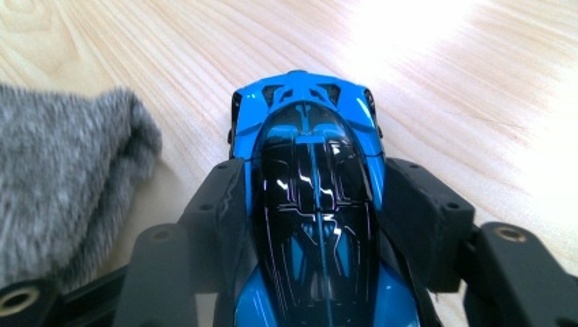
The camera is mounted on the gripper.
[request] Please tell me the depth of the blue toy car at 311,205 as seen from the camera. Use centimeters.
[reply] 8 cm
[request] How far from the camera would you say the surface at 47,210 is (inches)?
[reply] 4 in
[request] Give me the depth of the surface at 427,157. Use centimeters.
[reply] 15 cm
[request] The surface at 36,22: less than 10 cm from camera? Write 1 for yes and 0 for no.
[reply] 0
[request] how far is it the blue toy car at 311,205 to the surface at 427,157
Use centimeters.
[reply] 9 cm
